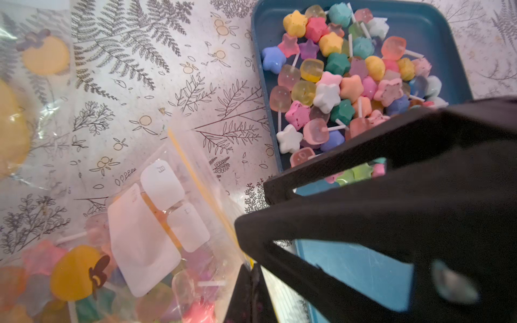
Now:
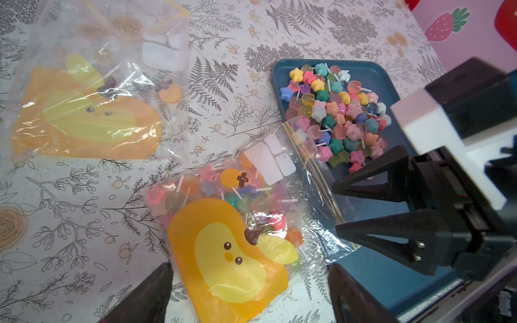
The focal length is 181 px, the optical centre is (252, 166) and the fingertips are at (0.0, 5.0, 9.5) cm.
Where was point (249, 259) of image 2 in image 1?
out of view
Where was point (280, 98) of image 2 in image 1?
[262, 68]
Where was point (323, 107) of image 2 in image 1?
[336, 85]
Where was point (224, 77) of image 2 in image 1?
[164, 26]
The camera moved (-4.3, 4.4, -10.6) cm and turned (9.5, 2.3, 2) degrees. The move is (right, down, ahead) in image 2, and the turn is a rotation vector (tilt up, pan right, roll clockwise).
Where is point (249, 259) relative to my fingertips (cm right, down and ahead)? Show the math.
Same point in image 1: out of view, so can't triangulate
Estimated depth ≈ 18.3 cm
Right of the camera ≈ -0.3 cm
Down from the camera ≈ 8.8 cm
From the fingertips = (right, down, depth) - fingertips = (-0.3, 8.8, 18.3) - (0.0, 5.0, 9.5) = (-0.3, 3.8, 8.8) cm
Between the fingers? no
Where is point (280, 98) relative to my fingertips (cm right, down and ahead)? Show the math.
Same point in image 1: (262, 68)
Lens distortion: small
Without the rotation = (262, 68) rotated by (-9.5, -2.3, -2) degrees = (252, 104)
Shift in x = 252 - 280 = -28 px
Pixels from centre = 252 - 252 = 0 px
Depth = (focal length * move right - pixels from centre * move ahead) / shift = (181 * (-4.3) - 0 * (-10.6)) / (-28) = (-778.3 - 0) / (-28) = -778.3 / (-28) = 27.8 cm
Right of the camera ≈ 4.3 cm
Down from the camera ≈ -9.8 cm
From the fingertips = (right, down, depth) - fingertips = (4.3, -9.8, 27.8) - (0.0, 5.0, 9.5) = (4.3, -14.8, 18.3) cm
Between the fingers? no
